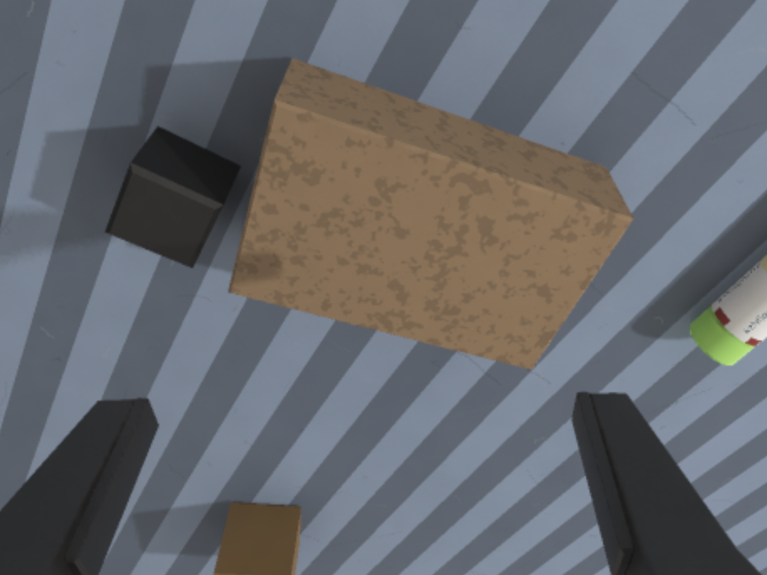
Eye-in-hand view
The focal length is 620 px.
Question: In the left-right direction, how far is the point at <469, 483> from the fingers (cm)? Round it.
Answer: right 3 centimeters

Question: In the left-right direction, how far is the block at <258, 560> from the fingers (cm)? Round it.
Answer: left 5 centimeters

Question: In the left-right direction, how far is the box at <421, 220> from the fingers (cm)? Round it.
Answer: right 1 centimeter

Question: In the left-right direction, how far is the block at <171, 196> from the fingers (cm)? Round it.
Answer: left 5 centimeters

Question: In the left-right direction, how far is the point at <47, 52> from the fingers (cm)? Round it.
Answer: left 8 centimeters

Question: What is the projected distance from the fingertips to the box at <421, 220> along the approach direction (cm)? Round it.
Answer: 5 centimeters

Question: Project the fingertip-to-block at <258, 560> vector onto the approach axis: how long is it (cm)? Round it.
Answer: 5 centimeters

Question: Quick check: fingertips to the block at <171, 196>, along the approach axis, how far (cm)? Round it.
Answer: 6 centimeters

